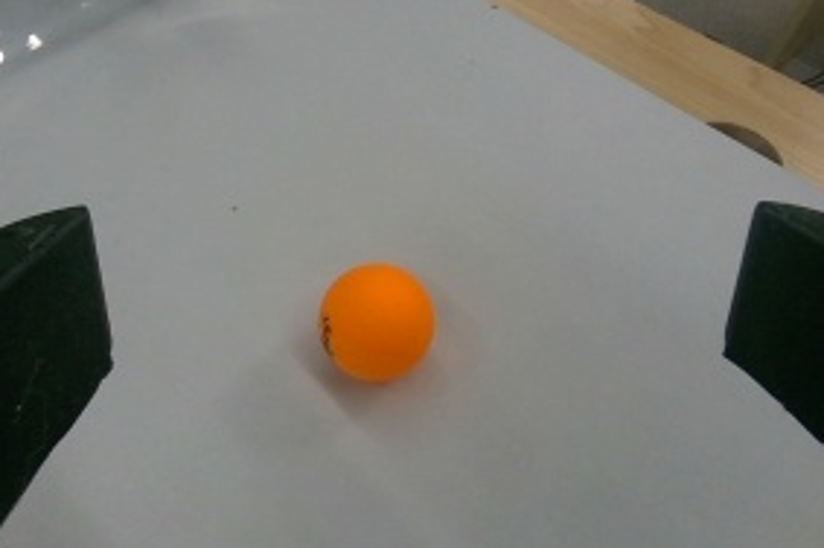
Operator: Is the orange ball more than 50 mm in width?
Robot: No.
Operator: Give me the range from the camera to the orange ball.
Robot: Approximately 204 mm.
